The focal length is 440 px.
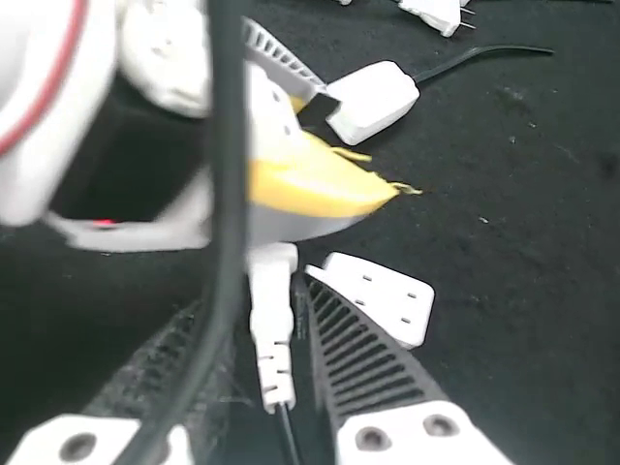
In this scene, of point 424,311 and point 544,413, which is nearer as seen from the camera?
point 424,311

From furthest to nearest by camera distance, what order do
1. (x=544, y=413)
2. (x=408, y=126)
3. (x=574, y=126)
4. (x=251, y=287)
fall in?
(x=574, y=126) > (x=408, y=126) > (x=544, y=413) > (x=251, y=287)

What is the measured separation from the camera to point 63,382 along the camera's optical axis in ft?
0.558

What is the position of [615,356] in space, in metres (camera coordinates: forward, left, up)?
(0.227, -0.160, -0.067)

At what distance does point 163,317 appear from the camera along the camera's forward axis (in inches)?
7.32

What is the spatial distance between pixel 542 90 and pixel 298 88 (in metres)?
0.212

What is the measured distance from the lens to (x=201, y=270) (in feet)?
0.643

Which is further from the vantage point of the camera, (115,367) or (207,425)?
(115,367)

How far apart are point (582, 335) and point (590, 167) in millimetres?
103

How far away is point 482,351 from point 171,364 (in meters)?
0.169

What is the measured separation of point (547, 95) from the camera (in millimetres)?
276

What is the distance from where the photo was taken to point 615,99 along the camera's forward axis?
0.288 metres

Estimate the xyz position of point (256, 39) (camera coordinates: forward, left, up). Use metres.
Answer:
(0.127, 0.014, 0.054)

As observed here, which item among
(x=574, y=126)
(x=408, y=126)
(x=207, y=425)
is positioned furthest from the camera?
(x=574, y=126)

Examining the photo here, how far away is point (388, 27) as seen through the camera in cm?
26.2

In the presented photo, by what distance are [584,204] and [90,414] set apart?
270 millimetres

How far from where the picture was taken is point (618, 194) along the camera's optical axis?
260 mm

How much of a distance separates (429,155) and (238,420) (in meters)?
0.164

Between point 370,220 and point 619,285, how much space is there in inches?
5.74

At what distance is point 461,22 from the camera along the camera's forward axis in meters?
0.277

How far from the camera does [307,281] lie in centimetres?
12.3

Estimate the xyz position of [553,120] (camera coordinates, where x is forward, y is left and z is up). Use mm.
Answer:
(271, -152, 65)

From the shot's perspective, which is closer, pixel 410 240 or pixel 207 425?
pixel 207 425
